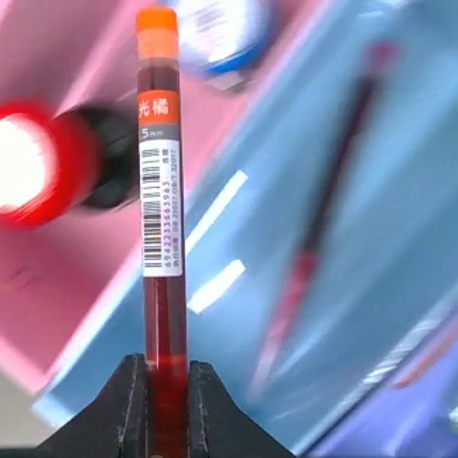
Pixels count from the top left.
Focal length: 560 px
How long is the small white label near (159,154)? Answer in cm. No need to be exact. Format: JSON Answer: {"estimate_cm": 3}
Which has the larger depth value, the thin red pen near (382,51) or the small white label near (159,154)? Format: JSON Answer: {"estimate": "thin red pen"}
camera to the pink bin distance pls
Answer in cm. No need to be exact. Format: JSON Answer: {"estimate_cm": 21}
